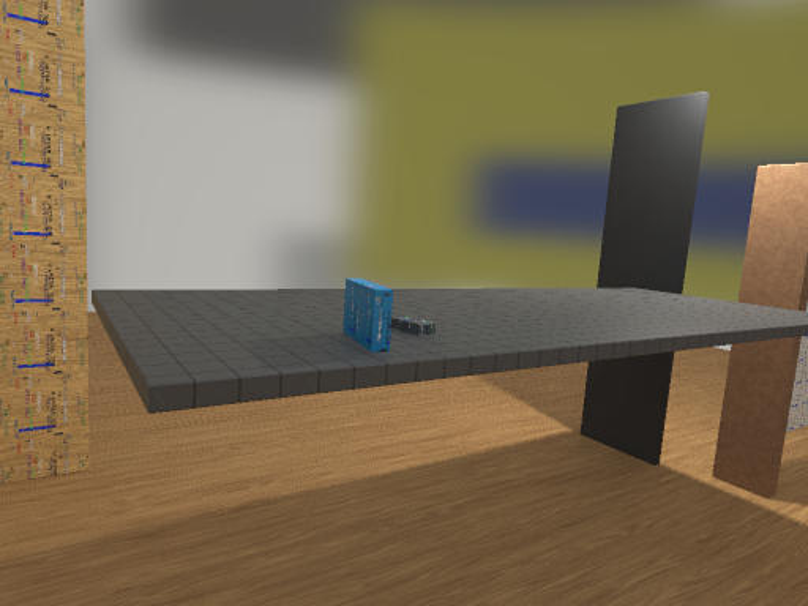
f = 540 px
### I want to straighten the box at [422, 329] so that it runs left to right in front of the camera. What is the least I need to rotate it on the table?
48°.

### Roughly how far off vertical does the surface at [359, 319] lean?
0°.

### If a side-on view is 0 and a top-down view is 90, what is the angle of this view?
8°.

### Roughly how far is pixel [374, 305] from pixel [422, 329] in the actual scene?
17.2 centimeters.

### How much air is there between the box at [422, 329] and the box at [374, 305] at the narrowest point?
7.3 centimeters.

